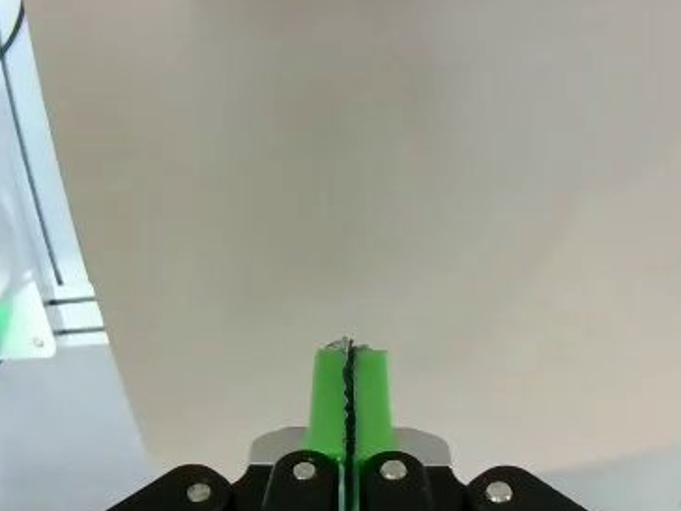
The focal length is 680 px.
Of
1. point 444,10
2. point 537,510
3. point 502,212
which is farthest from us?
point 502,212

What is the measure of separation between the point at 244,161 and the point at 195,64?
2.29 inches

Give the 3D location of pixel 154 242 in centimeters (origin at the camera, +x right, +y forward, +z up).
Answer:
(-10.5, 37.6, 0.7)

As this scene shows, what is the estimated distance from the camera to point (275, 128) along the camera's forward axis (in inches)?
13.82

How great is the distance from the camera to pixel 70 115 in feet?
1.133

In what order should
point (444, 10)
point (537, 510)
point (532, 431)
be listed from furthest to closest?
point (532, 431)
point (444, 10)
point (537, 510)

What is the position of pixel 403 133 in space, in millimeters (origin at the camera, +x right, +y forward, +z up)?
(33, 354, 64)

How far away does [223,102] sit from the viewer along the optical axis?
34.5 centimetres

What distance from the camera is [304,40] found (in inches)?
13.10

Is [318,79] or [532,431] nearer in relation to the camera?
[318,79]

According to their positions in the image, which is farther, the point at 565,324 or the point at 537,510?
the point at 565,324

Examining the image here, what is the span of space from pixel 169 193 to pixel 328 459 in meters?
0.281

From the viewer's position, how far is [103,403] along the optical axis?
143.1 centimetres

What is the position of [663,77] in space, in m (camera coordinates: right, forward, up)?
(0.182, 0.342, 0.096)

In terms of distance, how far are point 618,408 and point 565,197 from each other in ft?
0.537

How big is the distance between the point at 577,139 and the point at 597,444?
0.726 ft

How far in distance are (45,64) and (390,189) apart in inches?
7.91

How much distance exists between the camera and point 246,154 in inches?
14.03

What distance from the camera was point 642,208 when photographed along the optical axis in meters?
0.373

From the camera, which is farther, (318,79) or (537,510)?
(318,79)

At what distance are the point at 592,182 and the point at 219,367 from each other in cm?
24.6

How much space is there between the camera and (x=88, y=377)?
140.6cm

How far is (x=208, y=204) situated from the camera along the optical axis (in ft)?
1.205
